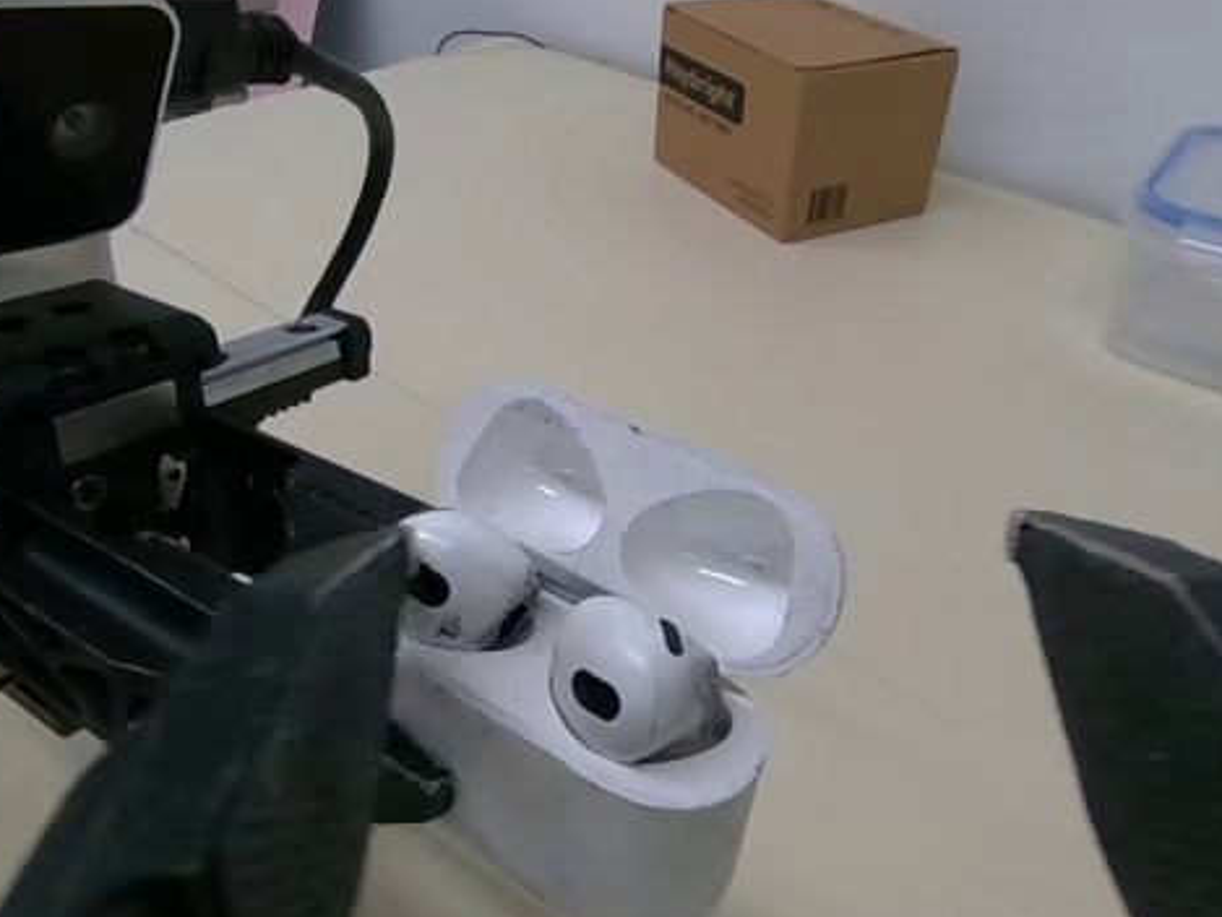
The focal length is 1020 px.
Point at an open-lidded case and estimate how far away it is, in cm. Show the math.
Pixel: (642, 514)
Edge pixels: (502, 867), (677, 441)
Size in the image = √((677 - 502)² + (867 - 441)²) = 461 px
Physical size ≈ 5.0 cm
Distance from the camera = focal length · physical size / size in the image = 1020 · 5.0 / 461 = 11.1 cm
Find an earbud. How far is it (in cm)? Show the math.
Pixel: (637, 683)
Edge pixels: (555, 650), (720, 728)
Size in the image = √((720 - 555)² + (728 - 650)²) = 183 px
Physical size ≈ 1.9 cm
Distance from the camera = focal length · physical size / size in the image = 1020 · 1.9 / 183 = 10.6 cm
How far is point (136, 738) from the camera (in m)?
0.067
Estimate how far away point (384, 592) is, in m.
0.095
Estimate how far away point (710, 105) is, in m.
0.572
